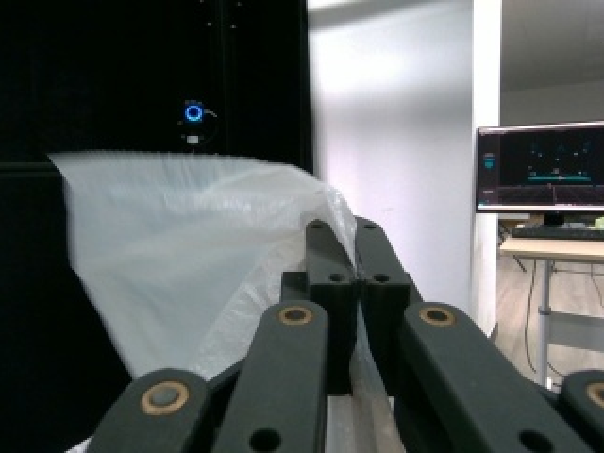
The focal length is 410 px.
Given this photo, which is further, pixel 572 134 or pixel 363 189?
pixel 363 189

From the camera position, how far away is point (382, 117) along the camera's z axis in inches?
69.81

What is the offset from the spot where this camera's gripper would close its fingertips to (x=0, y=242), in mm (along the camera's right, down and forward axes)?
(-796, 36, 958)

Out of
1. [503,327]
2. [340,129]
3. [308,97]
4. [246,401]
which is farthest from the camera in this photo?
[503,327]

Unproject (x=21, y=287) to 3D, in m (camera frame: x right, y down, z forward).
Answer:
(-0.768, 0.168, 1.122)

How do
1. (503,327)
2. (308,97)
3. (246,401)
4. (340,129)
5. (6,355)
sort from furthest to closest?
(503,327), (340,129), (308,97), (6,355), (246,401)

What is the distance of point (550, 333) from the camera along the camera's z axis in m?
1.69

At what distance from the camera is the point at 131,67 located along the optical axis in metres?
1.34

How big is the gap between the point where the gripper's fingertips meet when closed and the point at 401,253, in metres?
1.79

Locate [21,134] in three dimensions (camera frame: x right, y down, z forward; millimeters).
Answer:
(-753, -246, 1099)

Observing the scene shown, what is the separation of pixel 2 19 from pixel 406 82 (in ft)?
4.49

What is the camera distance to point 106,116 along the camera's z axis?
4.222ft

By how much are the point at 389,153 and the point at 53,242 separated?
1.30 metres

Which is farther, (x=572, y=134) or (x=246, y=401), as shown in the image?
(x=572, y=134)

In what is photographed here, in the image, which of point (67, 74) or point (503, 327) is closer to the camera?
point (67, 74)

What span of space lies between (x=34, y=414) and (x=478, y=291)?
1748mm

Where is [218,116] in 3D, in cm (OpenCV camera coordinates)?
(-31.8, -41.9, 155.9)

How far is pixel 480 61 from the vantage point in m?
1.65

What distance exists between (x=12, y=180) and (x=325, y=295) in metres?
1.26

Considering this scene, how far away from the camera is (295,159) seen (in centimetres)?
160.6

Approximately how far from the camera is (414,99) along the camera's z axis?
1698 mm

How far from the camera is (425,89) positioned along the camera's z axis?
1671mm

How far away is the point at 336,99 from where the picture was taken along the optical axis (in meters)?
1.85

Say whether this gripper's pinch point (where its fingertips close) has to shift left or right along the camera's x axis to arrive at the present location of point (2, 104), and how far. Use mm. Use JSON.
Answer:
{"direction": "left", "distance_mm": 786}

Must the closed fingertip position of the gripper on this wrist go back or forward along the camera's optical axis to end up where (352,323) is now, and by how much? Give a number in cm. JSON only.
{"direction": "back", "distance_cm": 3.0}

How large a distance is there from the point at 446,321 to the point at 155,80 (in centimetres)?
153.9

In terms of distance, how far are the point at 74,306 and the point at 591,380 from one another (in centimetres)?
141.6
